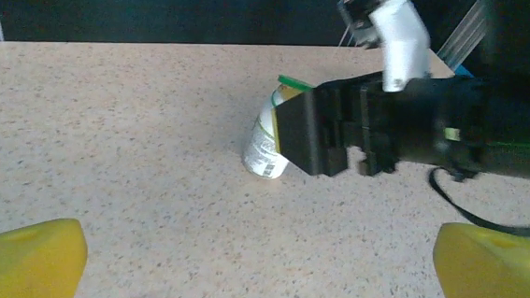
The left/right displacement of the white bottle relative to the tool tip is 0.004 m right.
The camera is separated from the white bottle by 0.373 m.
